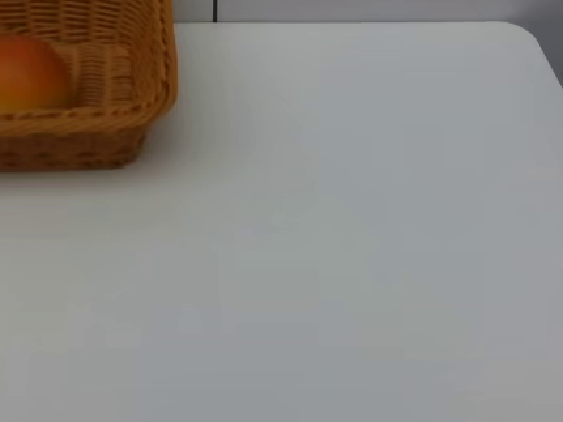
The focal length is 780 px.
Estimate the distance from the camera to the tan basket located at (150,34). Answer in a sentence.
The depth is 0.560 m.
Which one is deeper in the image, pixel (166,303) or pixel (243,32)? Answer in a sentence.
I'd go with pixel (243,32).
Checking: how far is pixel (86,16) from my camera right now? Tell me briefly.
Estimated at 0.608 m.
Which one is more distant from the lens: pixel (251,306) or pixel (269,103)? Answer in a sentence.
Pixel (269,103), it's more distant.
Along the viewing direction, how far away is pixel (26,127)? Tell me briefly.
Looks like 0.470 m.
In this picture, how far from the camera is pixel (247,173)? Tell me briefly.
Close to 0.538 m.
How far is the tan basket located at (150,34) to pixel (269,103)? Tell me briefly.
Roughly 0.100 m.
